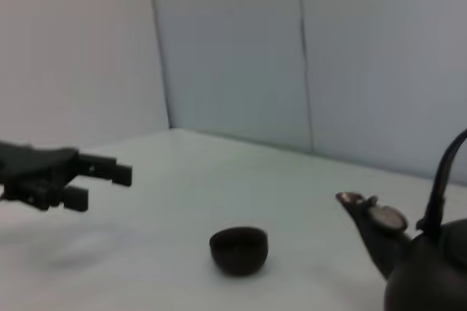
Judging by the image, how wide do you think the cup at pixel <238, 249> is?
around 48 millimetres

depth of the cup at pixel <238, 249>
around 452 millimetres

